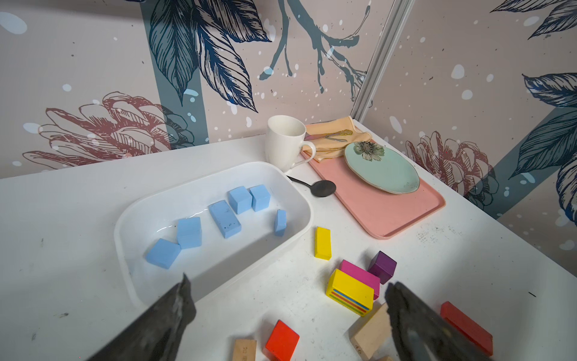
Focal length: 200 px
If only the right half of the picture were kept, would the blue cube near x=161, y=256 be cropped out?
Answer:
yes
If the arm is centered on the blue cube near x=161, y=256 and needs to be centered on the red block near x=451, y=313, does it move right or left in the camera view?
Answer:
right
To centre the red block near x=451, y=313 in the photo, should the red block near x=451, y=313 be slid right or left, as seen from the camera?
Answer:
left
